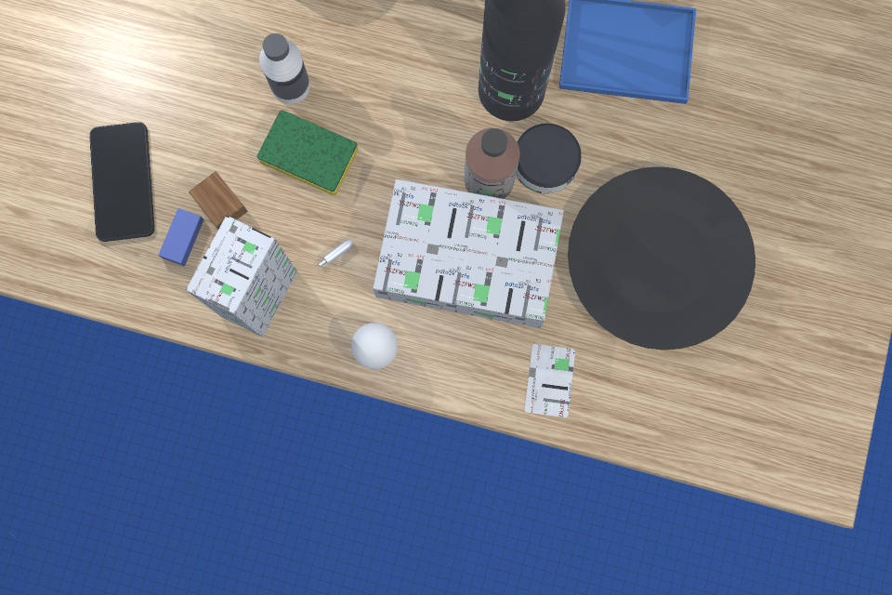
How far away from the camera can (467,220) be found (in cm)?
124.0

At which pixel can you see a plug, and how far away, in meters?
(336,252), 1.281 meters

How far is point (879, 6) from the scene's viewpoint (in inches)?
53.32

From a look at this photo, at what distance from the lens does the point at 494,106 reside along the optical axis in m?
1.293

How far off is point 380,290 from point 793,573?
1065 mm

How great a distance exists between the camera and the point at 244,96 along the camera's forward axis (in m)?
1.332

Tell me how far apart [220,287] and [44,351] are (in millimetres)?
963

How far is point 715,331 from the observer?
4.101ft

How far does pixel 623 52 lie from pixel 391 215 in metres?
0.385

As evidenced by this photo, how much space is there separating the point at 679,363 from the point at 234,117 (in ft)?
2.139

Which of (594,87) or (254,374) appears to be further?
(254,374)

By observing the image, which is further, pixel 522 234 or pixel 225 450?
pixel 225 450

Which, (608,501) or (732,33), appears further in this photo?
(608,501)

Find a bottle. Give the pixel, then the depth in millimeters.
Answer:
(284, 69), 1236 millimeters

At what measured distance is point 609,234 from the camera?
1.292 meters

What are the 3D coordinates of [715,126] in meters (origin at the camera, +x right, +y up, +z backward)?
(0.351, 0.222, -1.324)

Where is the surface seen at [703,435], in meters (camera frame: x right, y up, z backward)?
(0.317, -0.170, -1.251)

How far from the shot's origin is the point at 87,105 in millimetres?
1330

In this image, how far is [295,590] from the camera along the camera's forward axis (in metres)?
1.835
